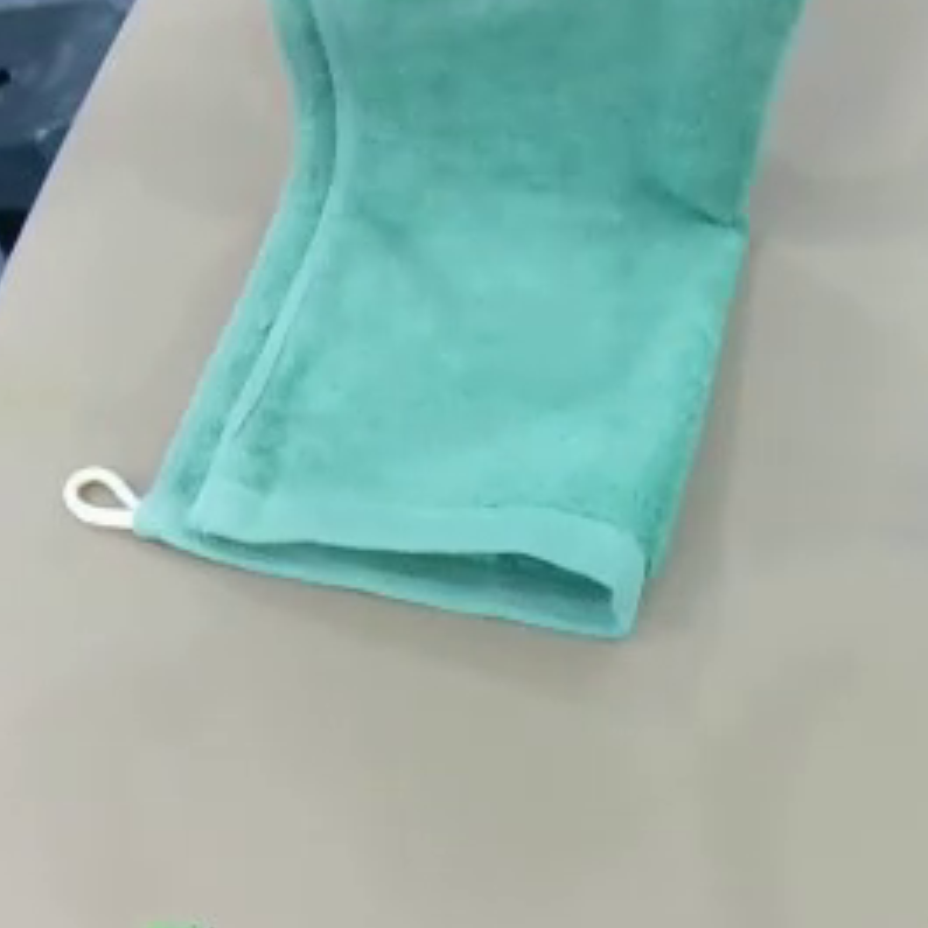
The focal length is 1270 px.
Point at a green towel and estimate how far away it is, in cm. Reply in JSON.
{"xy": [446, 411], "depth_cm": 42.9}
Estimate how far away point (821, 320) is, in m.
0.454
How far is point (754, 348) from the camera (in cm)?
44.7
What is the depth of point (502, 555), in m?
0.398
